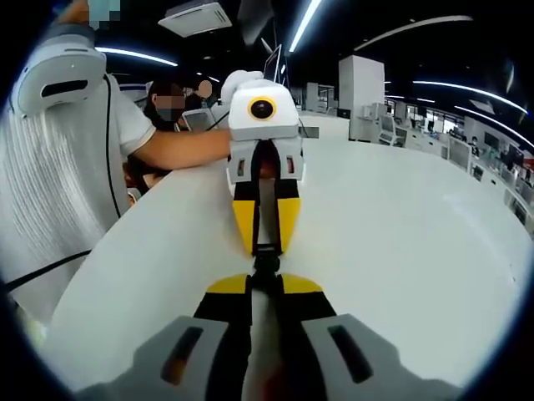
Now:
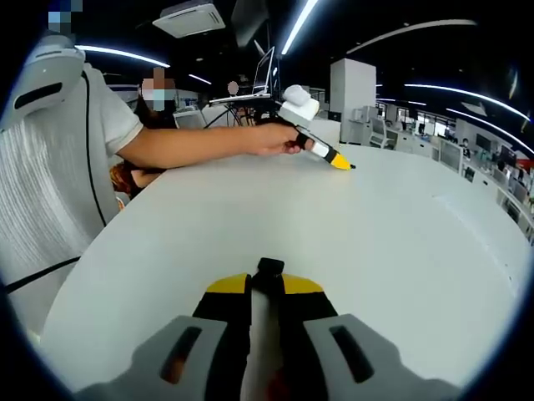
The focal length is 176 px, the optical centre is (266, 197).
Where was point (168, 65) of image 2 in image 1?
[176, 64]
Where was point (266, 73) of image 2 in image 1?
[274, 71]
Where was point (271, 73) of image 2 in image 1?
[279, 71]
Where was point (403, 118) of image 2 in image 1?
[412, 115]
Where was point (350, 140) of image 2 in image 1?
[359, 138]
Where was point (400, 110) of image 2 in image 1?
[409, 107]
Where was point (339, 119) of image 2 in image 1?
[348, 116]
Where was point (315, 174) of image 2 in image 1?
[321, 173]
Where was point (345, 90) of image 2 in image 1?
[353, 87]
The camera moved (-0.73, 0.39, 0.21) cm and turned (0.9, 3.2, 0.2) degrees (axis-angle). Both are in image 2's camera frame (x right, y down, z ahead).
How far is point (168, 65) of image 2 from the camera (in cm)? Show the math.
Same point in image 1: (176, 64)
Lens distortion: too large to triangulate
Depth by eye ≈ 319.3 cm
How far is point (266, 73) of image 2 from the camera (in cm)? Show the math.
Same point in image 1: (274, 71)
Lens distortion: too large to triangulate
Depth by eye ≈ 65.5 cm
